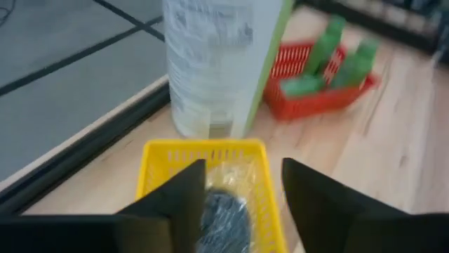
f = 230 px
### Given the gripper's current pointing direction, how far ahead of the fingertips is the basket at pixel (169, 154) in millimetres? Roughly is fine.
about 105 mm

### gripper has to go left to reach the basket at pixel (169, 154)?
yes

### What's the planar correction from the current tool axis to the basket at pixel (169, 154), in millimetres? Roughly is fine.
left 66 mm, down 45 mm

